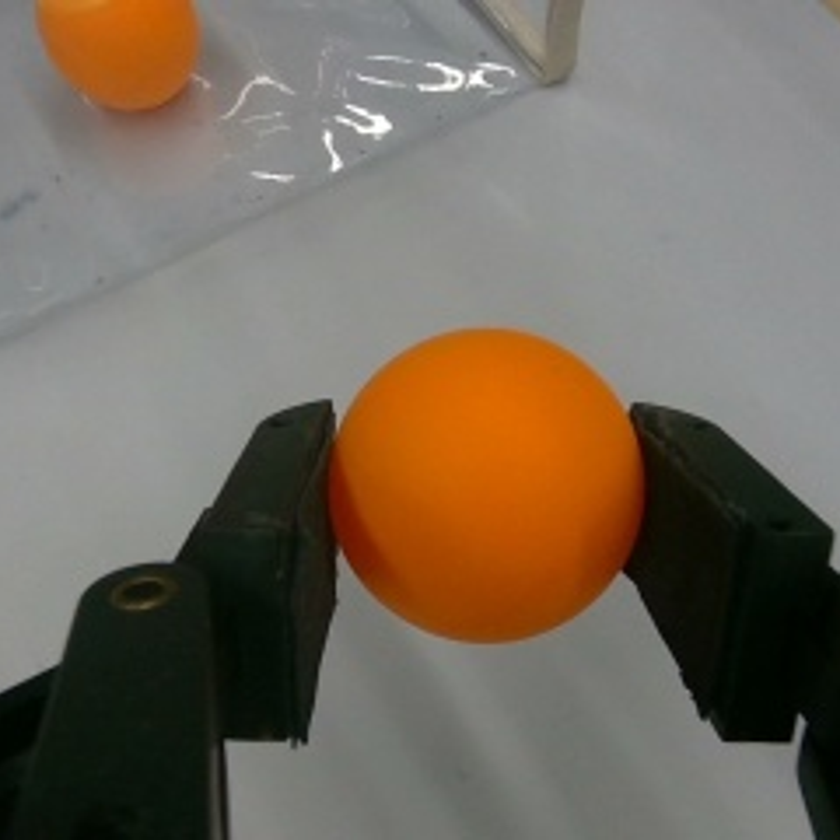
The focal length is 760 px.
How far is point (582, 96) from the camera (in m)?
0.23
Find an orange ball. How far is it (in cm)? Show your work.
Location: (117, 43)
Edge pixels: (50, 56), (194, 56)
Size in the image = 194 − 50 = 144 px
True size ≈ 3.5 cm
Depth = focal length × true size ÷ size in the image = 760 × 3.5 ÷ 144 = 18.5 cm
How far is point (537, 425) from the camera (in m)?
0.07
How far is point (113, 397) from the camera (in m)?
0.18
